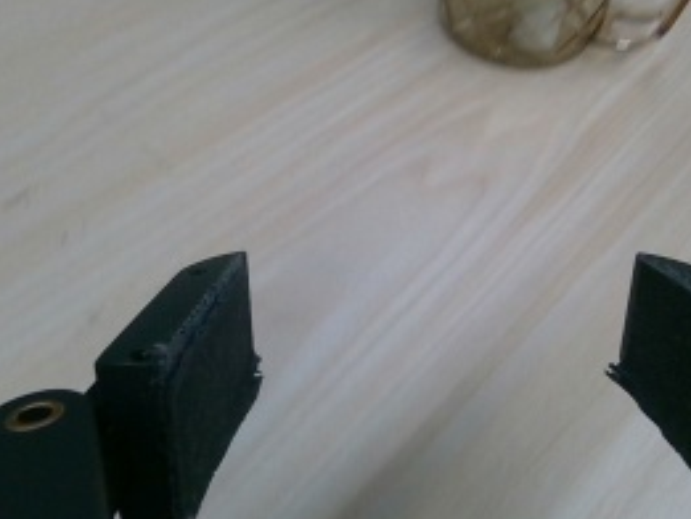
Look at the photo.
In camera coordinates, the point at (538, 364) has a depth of 6.6 in.
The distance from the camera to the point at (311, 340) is 6.9 in.
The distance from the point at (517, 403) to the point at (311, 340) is 2.5 in.
